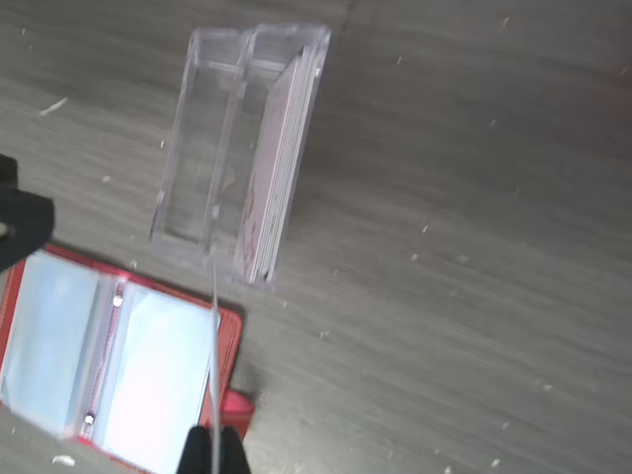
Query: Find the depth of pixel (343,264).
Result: 22.6 cm.
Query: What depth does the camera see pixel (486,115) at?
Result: 22.2 cm.
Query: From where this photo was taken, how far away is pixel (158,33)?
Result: 22.8 cm.
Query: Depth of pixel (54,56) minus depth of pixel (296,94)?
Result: 7.3 cm.
